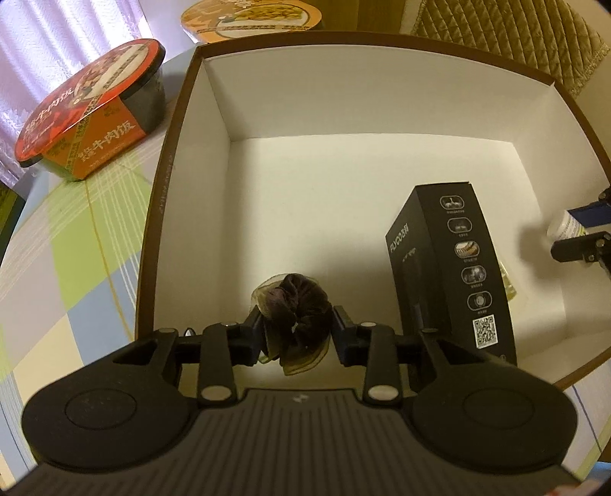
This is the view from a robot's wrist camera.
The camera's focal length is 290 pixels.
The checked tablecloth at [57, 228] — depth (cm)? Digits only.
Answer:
24.4
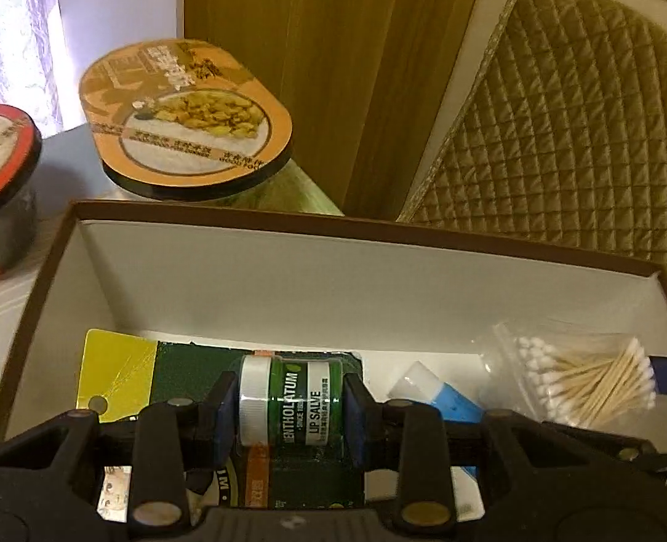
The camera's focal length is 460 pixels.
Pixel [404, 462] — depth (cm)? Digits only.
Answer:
7.6
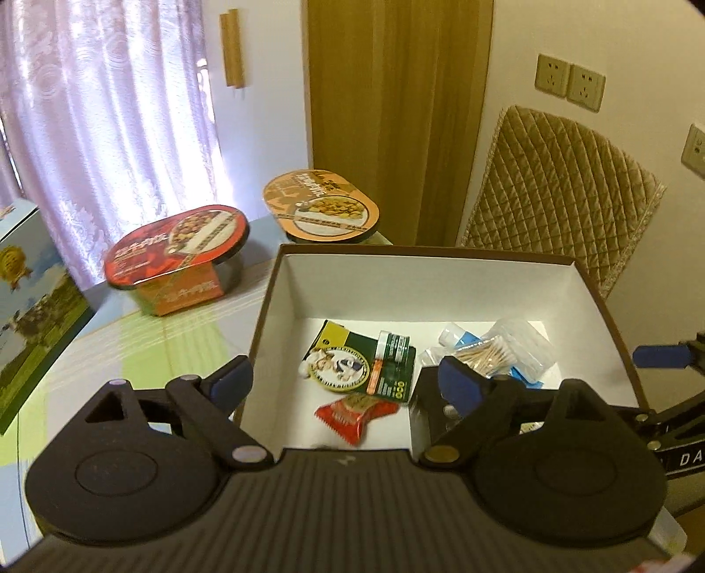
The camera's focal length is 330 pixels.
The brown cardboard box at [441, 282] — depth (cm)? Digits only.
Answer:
35.4
